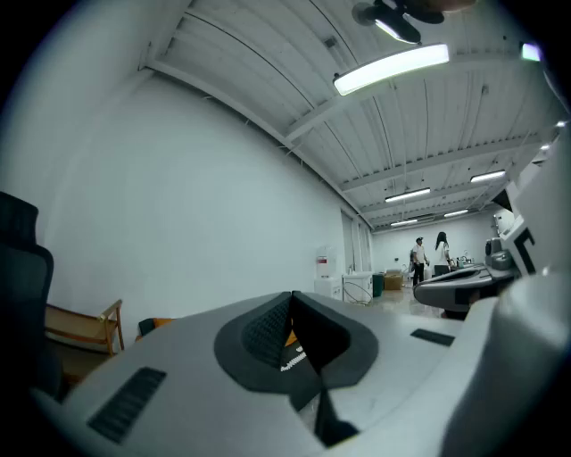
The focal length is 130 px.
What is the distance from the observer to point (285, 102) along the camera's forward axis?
4.242 feet

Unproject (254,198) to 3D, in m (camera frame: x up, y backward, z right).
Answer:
(0.297, -1.365, -0.341)

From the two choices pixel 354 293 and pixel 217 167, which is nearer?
pixel 217 167

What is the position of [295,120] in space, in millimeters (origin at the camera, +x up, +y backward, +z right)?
(1456, -1547, 113)

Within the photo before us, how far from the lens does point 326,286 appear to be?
1.73 metres

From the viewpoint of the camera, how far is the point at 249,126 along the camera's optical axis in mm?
1465

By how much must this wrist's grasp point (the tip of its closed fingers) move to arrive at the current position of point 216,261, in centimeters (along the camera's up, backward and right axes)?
(-22.1, -85.6, -56.4)

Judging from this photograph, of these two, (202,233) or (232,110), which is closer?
(202,233)

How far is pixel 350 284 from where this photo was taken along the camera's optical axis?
2387 millimetres

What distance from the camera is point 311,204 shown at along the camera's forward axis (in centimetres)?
222.4

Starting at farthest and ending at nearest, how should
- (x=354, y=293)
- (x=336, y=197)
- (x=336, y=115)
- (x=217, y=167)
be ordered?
(x=336, y=197)
(x=354, y=293)
(x=336, y=115)
(x=217, y=167)

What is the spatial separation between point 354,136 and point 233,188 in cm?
194.7

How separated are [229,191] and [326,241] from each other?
1833 millimetres

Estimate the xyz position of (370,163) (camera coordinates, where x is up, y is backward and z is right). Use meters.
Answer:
(1.252, -2.272, 1.646)

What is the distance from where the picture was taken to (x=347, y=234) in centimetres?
398.1

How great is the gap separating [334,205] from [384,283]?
3569 mm

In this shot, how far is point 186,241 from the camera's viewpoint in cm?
83.0

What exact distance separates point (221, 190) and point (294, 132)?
1.23m

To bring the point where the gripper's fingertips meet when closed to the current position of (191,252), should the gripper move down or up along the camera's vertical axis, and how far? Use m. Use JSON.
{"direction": "down", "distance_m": 0.128}

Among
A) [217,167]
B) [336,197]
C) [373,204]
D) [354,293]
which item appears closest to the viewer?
[217,167]

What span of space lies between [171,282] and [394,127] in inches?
121.96

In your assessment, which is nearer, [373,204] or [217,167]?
[217,167]

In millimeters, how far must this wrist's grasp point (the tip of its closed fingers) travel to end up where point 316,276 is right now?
1983

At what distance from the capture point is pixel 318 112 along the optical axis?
1.31 meters

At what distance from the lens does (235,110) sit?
1322mm

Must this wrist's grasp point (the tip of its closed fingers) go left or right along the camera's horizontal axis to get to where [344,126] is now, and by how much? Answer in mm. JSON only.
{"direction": "right", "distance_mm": 814}

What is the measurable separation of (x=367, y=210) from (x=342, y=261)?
249.0 centimetres
